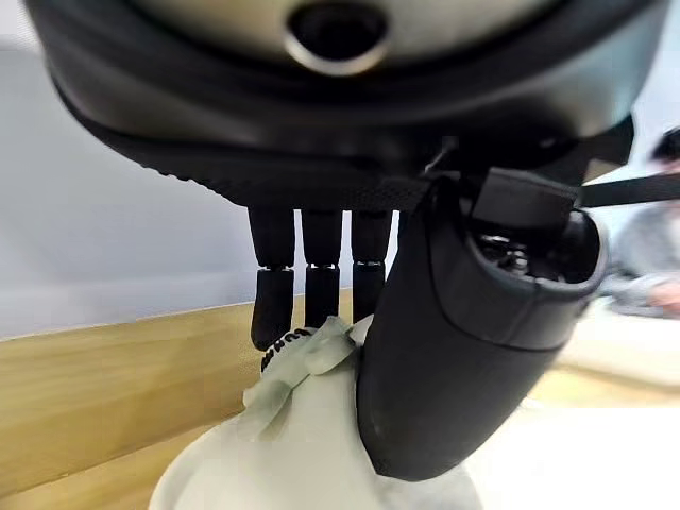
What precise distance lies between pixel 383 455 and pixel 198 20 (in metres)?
0.09

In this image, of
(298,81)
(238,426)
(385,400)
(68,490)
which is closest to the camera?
(298,81)

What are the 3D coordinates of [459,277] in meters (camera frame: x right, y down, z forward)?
(0.017, 0.001, 0.052)

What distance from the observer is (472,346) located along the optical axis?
0.06 meters

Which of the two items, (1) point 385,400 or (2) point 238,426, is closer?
(1) point 385,400

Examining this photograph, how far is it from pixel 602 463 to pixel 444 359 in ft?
0.61

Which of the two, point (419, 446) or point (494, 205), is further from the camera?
point (419, 446)

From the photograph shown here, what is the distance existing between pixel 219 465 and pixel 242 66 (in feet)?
0.39

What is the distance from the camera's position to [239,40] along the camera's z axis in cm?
4.2

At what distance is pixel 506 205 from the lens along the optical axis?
0.179ft

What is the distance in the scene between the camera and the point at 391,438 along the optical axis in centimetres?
7.8

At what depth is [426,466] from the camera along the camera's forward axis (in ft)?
0.26

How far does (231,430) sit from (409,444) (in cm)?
6.9

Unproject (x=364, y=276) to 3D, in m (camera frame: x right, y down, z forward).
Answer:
(0.005, 0.004, 0.157)

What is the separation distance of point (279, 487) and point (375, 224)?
0.326ft

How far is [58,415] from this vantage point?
165 mm

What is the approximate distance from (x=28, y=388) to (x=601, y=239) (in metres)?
0.24

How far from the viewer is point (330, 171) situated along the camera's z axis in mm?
60

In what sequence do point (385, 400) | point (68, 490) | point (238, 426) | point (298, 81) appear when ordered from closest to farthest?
point (298, 81), point (385, 400), point (238, 426), point (68, 490)

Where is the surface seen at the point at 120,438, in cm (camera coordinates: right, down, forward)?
(-13.1, 9.4, 18.1)

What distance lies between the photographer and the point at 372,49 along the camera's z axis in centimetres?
4.3

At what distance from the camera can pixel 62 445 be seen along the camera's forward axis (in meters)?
0.16

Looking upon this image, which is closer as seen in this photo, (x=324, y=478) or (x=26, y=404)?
(x=324, y=478)
